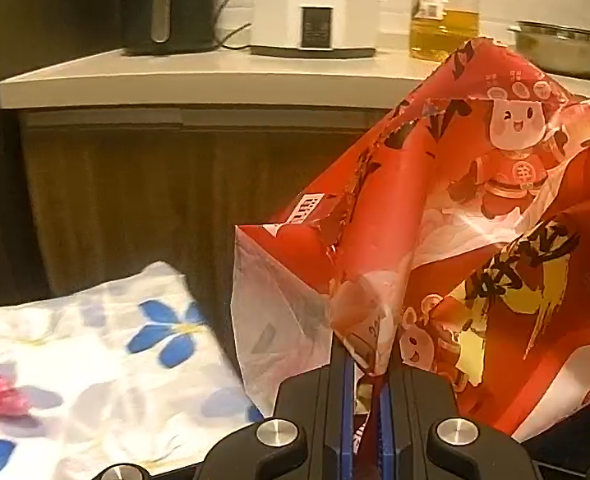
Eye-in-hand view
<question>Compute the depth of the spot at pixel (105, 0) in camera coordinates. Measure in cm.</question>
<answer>about 109.8 cm</answer>
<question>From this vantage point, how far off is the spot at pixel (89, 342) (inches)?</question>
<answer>about 16.2 in</answer>
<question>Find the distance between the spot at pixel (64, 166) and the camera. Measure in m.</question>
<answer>about 0.828 m</answer>
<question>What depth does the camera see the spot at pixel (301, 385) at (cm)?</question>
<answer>about 9.4 cm</answer>
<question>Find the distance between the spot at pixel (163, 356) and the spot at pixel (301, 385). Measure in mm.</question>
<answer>about 328 mm</answer>
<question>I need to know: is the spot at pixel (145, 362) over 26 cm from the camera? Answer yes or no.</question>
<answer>yes</answer>
